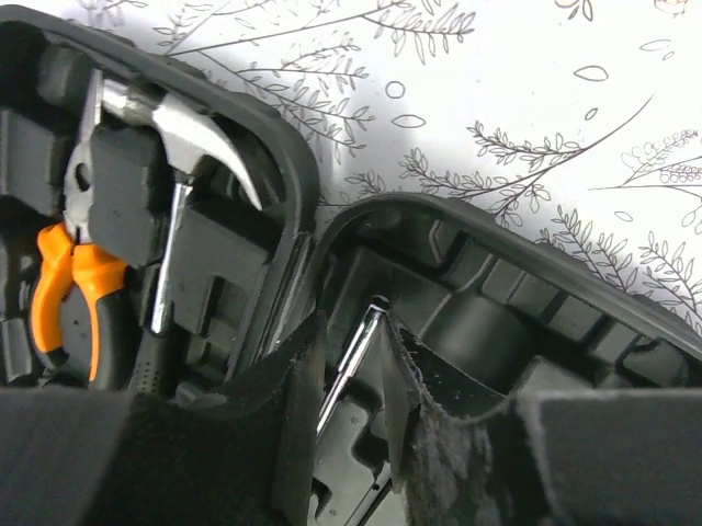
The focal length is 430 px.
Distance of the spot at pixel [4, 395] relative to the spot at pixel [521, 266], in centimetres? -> 11.6
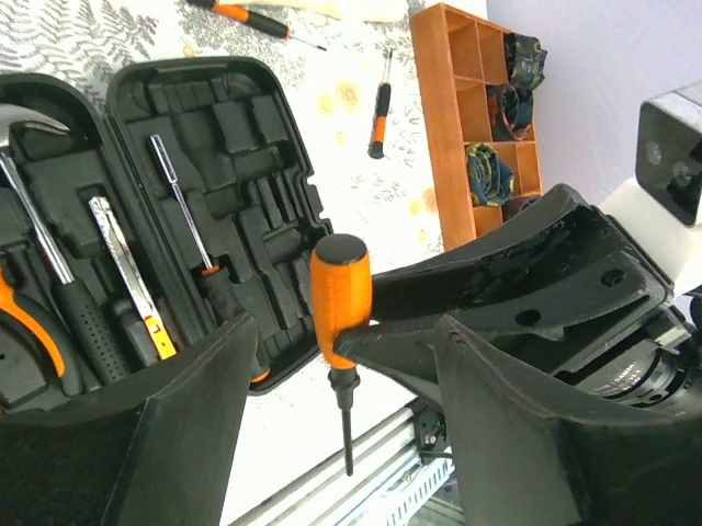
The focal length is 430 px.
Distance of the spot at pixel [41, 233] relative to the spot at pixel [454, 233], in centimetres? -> 46.1
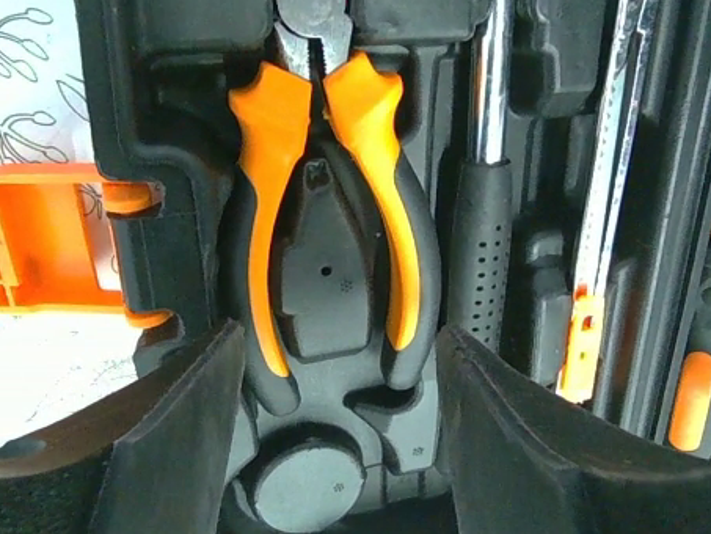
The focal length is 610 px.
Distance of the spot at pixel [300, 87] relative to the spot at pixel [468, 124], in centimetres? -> 4.8
